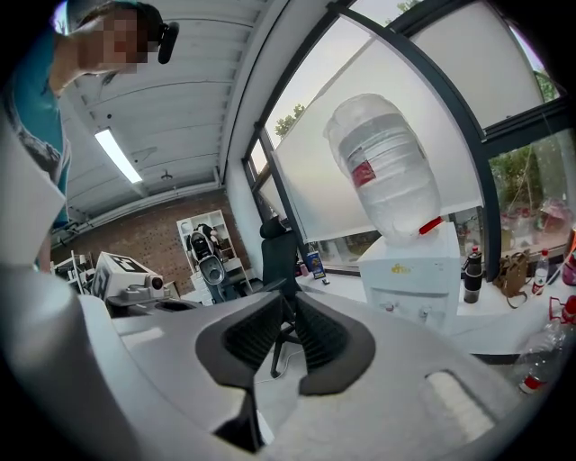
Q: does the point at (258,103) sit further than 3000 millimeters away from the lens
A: no
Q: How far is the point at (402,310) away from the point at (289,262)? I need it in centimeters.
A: 85.6 centimeters
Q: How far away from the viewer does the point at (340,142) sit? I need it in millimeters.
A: 371 millimeters
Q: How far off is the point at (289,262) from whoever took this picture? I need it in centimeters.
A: 108.7 centimeters
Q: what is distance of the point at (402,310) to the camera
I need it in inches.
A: 11.9 inches
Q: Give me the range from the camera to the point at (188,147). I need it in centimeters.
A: 171.8 centimeters
